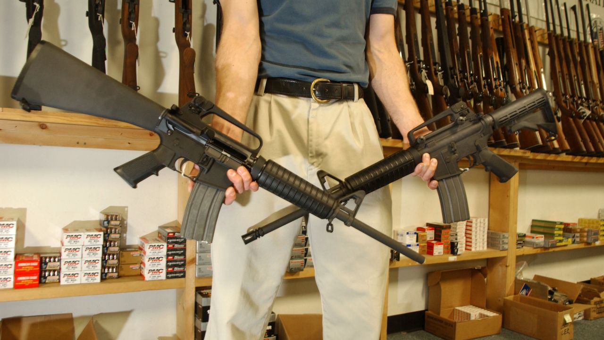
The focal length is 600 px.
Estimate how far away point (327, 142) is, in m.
1.411
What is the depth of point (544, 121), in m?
1.653
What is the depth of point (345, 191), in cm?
138.1
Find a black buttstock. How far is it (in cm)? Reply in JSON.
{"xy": [79, 89], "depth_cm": 125.1}
